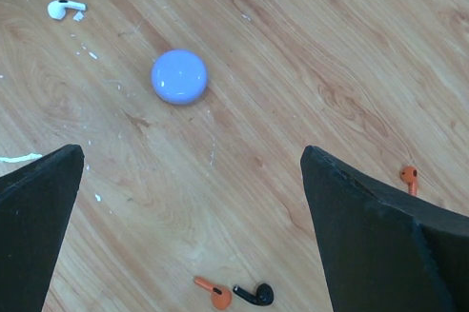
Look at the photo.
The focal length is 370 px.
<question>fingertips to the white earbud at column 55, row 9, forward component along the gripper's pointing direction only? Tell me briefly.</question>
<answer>19.8cm from the fingertips.</answer>
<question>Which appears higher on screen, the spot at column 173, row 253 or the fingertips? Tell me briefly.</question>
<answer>The fingertips are higher in the camera image.</answer>
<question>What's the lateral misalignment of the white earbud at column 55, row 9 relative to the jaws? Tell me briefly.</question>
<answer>12.9cm left, more or less.</answer>
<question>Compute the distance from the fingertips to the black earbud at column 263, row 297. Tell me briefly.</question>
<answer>20.5cm from the fingertips.</answer>
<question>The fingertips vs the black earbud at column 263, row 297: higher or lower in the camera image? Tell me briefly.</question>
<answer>The fingertips are higher in the camera image.</answer>
